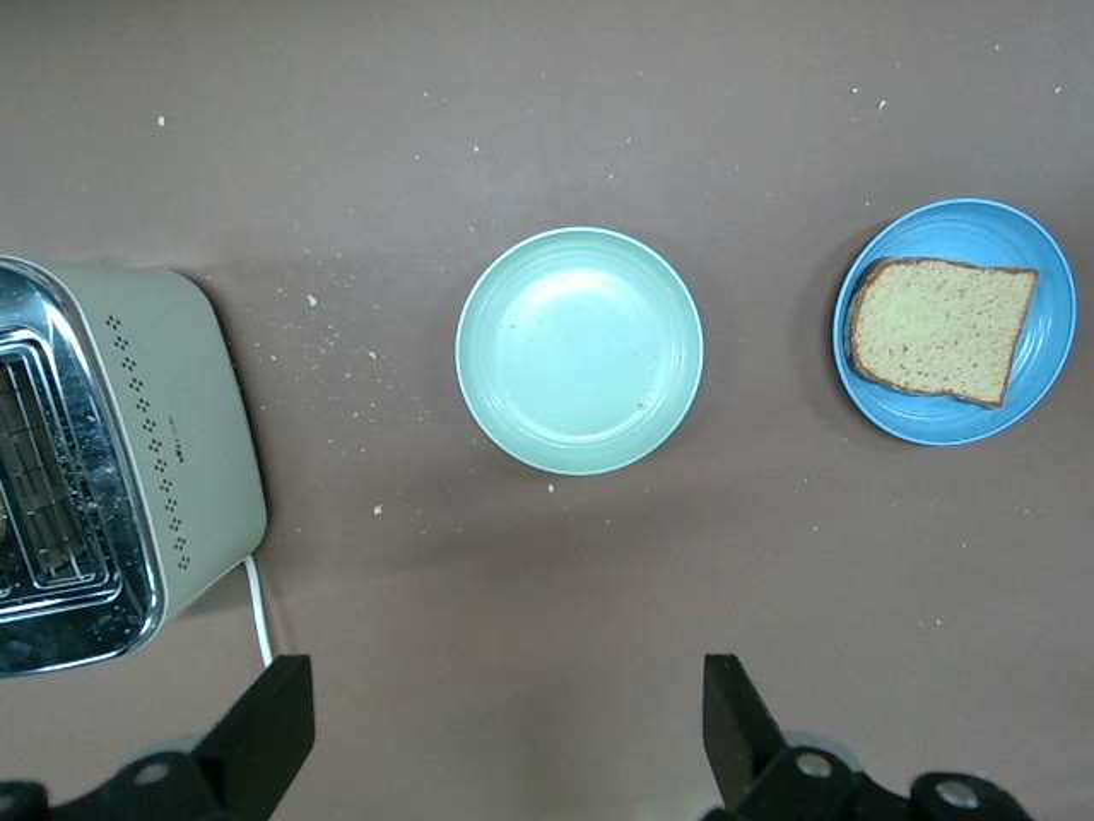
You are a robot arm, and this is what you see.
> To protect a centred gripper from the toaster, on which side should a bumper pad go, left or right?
left
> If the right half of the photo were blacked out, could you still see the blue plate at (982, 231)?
no
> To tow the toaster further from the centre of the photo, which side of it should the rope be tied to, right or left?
left
